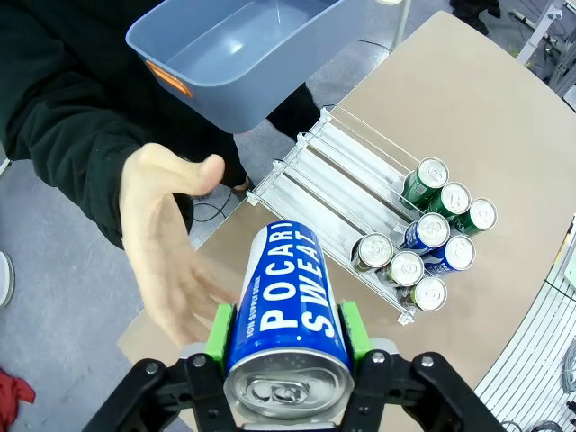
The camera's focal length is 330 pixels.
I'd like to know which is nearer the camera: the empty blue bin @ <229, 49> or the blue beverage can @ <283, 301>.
blue beverage can

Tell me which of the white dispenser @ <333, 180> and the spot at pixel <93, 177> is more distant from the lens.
white dispenser @ <333, 180>

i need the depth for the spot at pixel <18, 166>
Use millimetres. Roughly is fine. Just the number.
1815

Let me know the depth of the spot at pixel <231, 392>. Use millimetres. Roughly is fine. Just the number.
106

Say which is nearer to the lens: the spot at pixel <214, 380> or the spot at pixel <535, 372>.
spot at pixel <214, 380>

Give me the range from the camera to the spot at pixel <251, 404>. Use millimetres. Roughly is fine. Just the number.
105

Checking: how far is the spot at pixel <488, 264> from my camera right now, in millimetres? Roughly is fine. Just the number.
554

